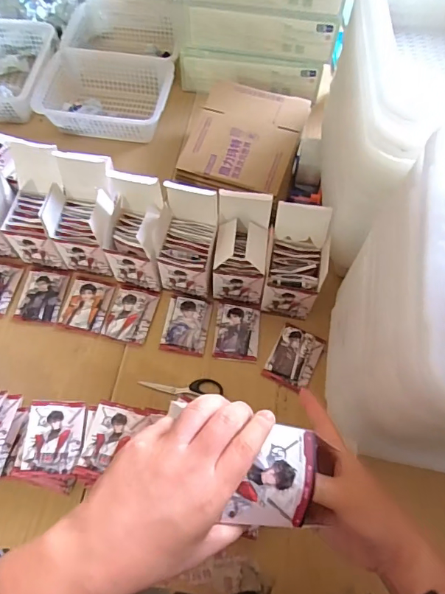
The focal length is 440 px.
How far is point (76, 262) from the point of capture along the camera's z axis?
77.4 cm

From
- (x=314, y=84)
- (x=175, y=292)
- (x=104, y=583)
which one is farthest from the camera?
(x=314, y=84)

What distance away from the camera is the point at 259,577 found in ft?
1.97

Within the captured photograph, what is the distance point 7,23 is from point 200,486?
120.5cm

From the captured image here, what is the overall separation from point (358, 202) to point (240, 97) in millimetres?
410

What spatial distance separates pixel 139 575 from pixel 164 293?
55.5cm

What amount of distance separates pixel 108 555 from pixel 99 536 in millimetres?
12

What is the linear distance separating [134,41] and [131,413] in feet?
3.00

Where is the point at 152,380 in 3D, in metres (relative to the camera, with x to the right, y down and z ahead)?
(-0.114, 0.135, 0.718)

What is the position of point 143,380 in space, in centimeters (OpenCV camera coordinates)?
(-12.8, 13.5, 71.9)

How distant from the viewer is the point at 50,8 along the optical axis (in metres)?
1.11

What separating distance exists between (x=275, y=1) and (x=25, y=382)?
0.84 metres

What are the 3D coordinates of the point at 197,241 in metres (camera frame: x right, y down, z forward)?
(-0.041, -0.090, 0.723)

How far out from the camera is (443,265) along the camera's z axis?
343mm

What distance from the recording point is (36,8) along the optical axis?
3.637ft

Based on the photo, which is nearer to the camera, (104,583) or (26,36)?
(104,583)

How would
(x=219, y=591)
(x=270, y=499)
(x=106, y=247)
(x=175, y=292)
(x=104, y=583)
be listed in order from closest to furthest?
(x=104, y=583) < (x=270, y=499) < (x=219, y=591) < (x=106, y=247) < (x=175, y=292)

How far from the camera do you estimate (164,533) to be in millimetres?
273

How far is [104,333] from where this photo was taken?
2.454 ft

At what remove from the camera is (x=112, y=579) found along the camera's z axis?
26.3 centimetres

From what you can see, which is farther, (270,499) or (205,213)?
(205,213)

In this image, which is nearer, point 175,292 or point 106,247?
point 106,247

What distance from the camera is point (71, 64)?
39.14 inches
